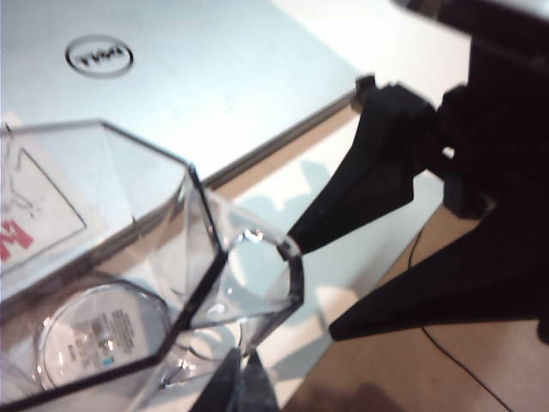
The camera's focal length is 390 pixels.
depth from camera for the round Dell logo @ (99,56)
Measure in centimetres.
25.0 cm
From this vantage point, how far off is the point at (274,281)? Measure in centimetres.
21.7 cm
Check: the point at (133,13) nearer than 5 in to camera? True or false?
False
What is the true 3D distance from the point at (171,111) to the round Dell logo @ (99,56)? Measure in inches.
2.4 in
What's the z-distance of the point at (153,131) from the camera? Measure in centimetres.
22.8 cm
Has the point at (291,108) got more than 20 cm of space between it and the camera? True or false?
True
